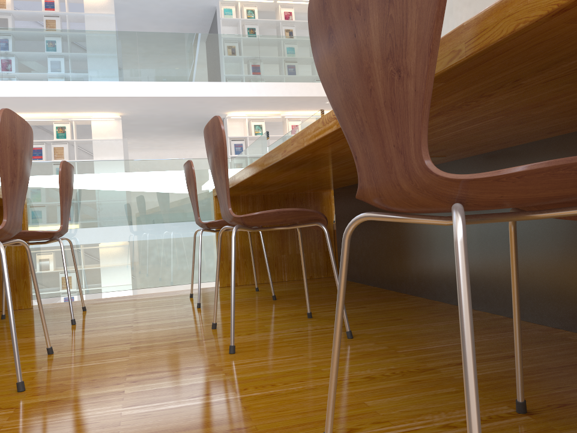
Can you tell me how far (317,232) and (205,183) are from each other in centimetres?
77

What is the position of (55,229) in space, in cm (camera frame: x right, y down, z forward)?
(-131, 7, 300)

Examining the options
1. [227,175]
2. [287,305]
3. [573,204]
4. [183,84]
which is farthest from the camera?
[183,84]

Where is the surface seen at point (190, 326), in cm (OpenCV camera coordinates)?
(-37, 41, 199)

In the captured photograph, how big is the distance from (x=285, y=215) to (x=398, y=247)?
1060mm

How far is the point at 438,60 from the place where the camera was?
2.52ft

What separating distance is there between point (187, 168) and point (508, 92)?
187cm

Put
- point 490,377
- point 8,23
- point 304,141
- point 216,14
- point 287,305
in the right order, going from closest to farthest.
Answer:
1. point 490,377
2. point 304,141
3. point 287,305
4. point 8,23
5. point 216,14

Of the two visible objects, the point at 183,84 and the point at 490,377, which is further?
the point at 183,84

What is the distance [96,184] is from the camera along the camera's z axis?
121 inches

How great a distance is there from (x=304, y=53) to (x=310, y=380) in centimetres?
783

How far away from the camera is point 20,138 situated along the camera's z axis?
4.65 feet

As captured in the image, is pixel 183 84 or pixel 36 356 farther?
pixel 183 84

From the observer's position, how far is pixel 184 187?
325 cm

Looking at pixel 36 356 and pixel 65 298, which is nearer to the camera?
pixel 36 356

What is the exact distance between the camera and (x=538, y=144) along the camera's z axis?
159cm

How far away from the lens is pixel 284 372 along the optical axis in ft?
4.22

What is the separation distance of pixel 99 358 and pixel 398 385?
91 centimetres

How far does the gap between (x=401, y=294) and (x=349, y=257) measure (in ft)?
2.27

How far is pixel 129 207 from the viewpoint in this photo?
314 cm

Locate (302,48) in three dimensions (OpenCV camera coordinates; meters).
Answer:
(0.23, -2.65, 8.45)

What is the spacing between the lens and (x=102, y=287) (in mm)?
3073

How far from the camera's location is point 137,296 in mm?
3075
